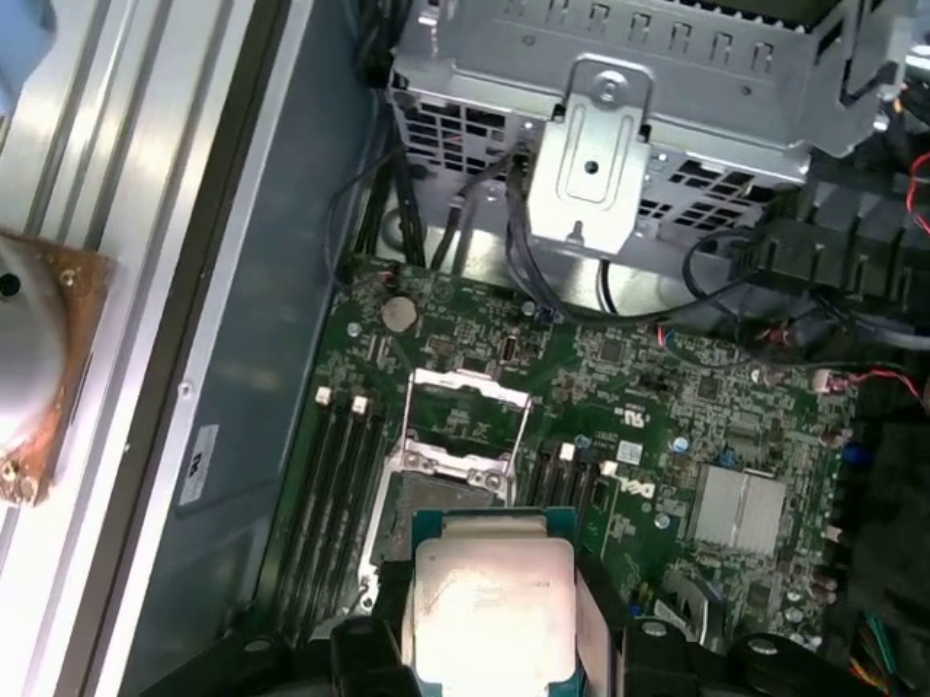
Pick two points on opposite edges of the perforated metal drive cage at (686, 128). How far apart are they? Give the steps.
Real span ≈ 20.8 cm
Opposite edges: (400, 128), (872, 128)
Apparent span = 872 - 400 = 472 px
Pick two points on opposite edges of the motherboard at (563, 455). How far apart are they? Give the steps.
Real span ≈ 29.9 cm
Opposite edges: (305, 416), (831, 496)
Apparent span = √((831 - 305)² + (496 - 416)²) = 532 px
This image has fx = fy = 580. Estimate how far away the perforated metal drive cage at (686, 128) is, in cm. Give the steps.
Distance = focal length · real span / apparent span = 580 · 20.8 / 472 = 25.6 cm
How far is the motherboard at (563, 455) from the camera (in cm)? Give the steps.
Distance = focal length · real span / apparent span = 580 · 29.9 / 532 = 32.6 cm
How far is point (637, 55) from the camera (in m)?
0.26
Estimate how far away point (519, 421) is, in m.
0.33
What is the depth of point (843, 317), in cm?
25.8
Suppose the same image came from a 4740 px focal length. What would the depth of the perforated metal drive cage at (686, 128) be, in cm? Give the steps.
Distance = focal length · real span / apparent span = 4740 · 20.8 / 472 = 208.9 cm
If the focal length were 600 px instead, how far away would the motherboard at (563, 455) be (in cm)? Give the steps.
Distance = focal length · real span / apparent span = 600 · 29.9 / 532 = 33.7 cm
